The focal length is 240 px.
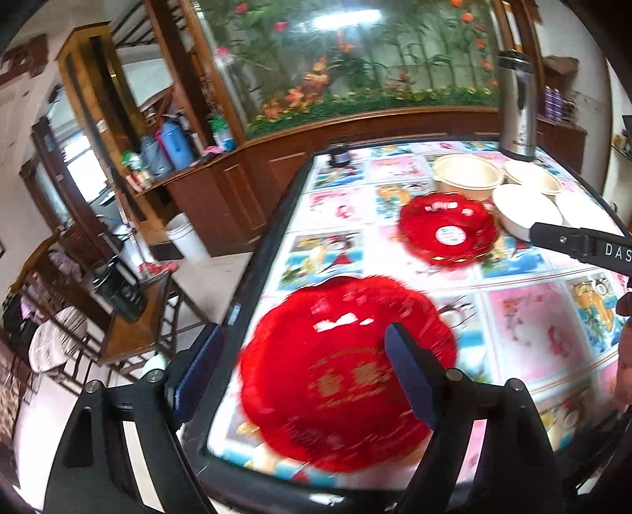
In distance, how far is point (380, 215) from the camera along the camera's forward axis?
406 millimetres

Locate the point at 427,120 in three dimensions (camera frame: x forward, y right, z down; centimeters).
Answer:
(105.5, 68.1, -76.1)

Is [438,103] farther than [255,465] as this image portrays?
Yes

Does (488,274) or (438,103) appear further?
(438,103)

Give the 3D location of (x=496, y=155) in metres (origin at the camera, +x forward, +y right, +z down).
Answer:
(0.460, 0.522, -0.281)

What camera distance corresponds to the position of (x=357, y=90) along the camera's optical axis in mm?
1110

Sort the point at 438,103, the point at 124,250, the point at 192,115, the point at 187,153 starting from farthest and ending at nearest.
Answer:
the point at 124,250
the point at 187,153
the point at 192,115
the point at 438,103

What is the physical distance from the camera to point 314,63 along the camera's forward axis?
100.5cm

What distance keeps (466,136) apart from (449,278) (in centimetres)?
62.1

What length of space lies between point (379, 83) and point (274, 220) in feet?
3.81

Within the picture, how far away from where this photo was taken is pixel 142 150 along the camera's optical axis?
1.36 meters

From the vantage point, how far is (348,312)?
27.0 cm

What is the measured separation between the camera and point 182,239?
5.824ft

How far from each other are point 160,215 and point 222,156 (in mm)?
911

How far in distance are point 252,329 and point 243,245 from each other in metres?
1.48

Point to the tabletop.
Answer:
(525, 335)

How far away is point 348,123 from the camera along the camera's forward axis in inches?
46.26

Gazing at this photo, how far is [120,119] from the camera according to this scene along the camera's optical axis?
1.32 m
